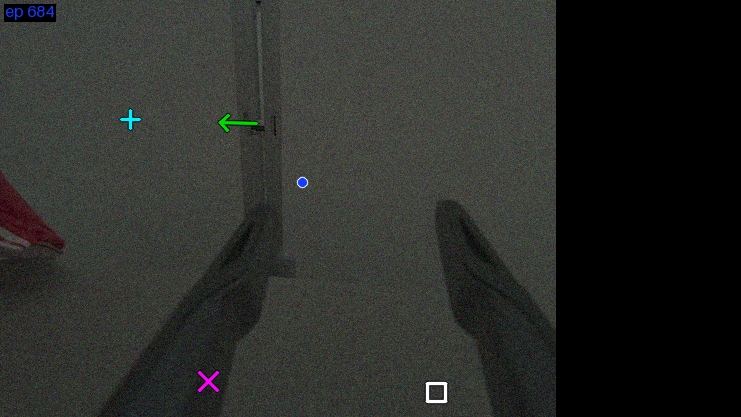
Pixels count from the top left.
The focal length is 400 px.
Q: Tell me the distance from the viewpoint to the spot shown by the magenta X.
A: 7.4 centimeters.
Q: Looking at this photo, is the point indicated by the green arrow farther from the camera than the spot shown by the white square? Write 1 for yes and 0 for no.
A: 1
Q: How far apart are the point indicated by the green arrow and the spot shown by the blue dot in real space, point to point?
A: 17.7 centimeters.
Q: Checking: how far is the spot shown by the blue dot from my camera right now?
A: 72.1 centimeters.
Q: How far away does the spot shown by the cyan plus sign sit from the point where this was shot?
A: 76.8 centimeters.
